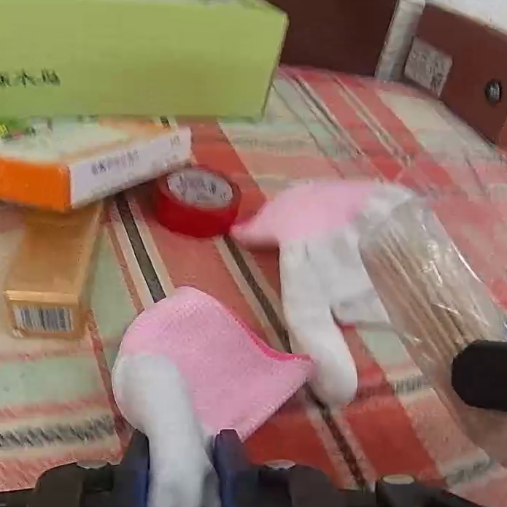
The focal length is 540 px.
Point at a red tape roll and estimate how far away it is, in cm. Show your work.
Pixel: (198, 200)
Edge pixels: (151, 189), (239, 213)
Apparent size = sqrt((239 - 151)**2 + (213 - 189)**2) = 91 px
Real size ~ 4.8 cm
Depth = focal length * real size / apparent size = 540 * 4.8 / 91 = 28.5 cm
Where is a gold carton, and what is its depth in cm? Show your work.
Pixel: (51, 284)
Edge pixels: (13, 260), (92, 273)
Apparent size = sqrt((92 - 13)**2 + (273 - 260)**2) = 80 px
Real size ~ 3.4 cm
Depth = focal length * real size / apparent size = 540 * 3.4 / 80 = 22.9 cm
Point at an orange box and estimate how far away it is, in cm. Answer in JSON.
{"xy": [76, 167], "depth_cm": 22.0}
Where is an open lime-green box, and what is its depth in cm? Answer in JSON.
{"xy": [76, 43], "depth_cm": 31.1}
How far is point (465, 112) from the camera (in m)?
0.52
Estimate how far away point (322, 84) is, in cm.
49.3
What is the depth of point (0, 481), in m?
0.17
